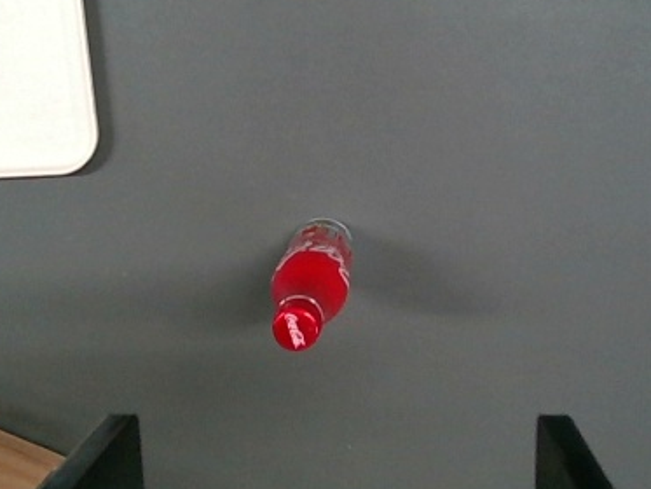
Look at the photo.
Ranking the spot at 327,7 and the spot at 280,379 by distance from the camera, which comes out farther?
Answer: the spot at 280,379
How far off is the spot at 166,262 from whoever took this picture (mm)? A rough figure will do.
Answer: approx. 586 mm
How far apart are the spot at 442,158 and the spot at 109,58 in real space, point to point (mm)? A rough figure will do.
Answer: approx. 280 mm
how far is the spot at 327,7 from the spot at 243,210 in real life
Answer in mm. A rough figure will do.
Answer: approx. 178 mm
